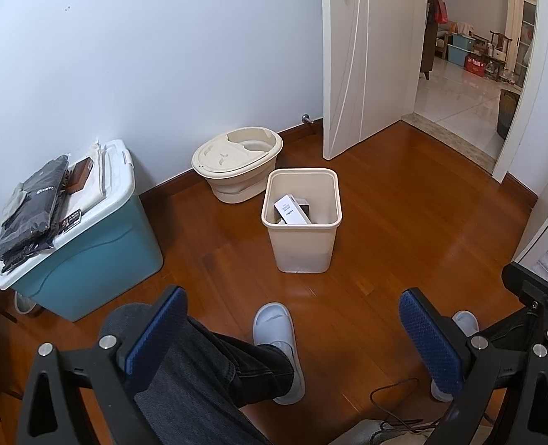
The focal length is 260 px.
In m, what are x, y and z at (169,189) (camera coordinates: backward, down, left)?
(-1.111, -0.150, 0.482)

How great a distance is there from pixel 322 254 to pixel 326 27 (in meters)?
0.829

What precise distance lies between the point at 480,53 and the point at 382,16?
4.311 meters

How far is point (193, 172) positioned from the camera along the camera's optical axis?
113.7 centimetres

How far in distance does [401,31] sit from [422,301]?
1514 millimetres

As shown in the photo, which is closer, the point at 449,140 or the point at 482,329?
the point at 482,329

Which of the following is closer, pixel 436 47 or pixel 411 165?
pixel 411 165

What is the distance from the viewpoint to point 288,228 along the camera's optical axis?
25.17 inches

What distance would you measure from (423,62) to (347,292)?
259.8 centimetres

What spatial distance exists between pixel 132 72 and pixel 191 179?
57.5 cm

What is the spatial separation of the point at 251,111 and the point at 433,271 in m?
1.015

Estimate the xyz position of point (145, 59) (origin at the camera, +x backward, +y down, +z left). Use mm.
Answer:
(-700, -576, 473)

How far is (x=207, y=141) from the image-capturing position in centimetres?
108.3

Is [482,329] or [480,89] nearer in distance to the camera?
[482,329]

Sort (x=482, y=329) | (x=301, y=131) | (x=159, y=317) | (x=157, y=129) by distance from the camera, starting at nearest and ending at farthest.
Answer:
(x=159, y=317)
(x=482, y=329)
(x=157, y=129)
(x=301, y=131)

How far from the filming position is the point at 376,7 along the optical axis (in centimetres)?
77.7

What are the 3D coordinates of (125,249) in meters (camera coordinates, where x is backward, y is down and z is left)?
(-0.700, 0.086, 0.463)

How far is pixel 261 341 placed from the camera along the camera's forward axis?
0.624 metres

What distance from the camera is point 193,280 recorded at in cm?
83.0

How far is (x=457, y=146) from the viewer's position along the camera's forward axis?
1.229m

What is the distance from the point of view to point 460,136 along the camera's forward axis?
4.326 feet

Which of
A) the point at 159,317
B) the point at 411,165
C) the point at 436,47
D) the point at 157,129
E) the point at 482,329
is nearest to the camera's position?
the point at 159,317

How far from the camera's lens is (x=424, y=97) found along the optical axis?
1.803 m
